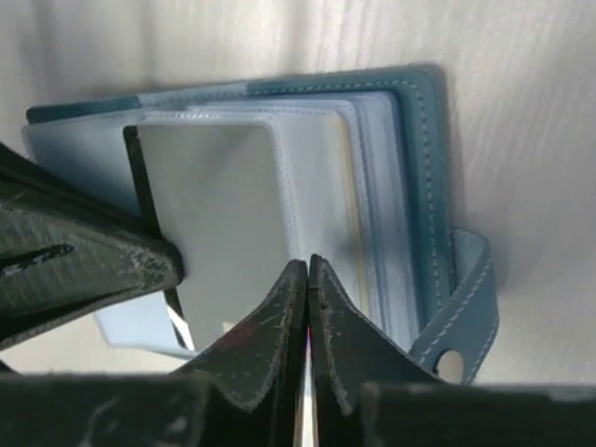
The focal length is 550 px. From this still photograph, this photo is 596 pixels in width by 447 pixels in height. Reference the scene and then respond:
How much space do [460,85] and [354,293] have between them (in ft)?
0.206

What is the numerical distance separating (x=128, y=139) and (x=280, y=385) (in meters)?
0.126

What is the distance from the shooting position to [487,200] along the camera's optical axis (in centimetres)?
13.4

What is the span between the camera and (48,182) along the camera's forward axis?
0.186 m

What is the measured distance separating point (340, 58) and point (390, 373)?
0.091 meters

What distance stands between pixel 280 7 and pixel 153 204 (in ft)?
0.252

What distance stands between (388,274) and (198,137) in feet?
0.221

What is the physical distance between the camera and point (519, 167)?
0.126m

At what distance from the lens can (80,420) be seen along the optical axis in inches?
1.31

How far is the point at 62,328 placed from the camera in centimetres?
29.2

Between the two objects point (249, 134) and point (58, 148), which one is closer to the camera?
point (249, 134)

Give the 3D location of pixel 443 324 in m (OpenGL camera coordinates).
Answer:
(0.031, -0.022, -0.119)

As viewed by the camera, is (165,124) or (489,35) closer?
(489,35)

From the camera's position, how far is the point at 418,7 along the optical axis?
0.126 metres

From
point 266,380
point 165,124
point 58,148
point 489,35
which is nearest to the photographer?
point 266,380

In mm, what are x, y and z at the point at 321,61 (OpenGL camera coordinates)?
(6, 44, -146)

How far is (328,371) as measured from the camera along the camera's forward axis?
78mm

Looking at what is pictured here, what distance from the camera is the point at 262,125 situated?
0.490 feet

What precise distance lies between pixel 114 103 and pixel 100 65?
0.024 metres

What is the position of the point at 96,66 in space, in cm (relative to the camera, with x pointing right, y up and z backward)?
(-7.3, 5.7, -20.0)

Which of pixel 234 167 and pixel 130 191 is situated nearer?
pixel 234 167

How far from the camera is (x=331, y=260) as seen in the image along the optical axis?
6.07 inches

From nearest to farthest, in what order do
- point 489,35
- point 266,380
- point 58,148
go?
point 266,380 → point 489,35 → point 58,148
